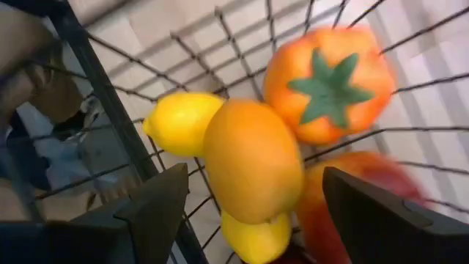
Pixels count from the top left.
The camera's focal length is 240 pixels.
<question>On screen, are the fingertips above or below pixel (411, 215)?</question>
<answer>Above</answer>
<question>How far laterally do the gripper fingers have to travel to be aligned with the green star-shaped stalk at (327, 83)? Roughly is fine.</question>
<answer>Right by 4 centimeters</answer>
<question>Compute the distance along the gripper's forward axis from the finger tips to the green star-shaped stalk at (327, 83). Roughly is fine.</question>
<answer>~4 centimeters</answer>
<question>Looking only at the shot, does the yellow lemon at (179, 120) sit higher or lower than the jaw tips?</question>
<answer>Higher</answer>
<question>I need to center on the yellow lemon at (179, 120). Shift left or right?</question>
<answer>Left</answer>
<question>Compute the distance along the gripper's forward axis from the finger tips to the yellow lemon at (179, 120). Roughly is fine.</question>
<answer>~4 centimeters</answer>
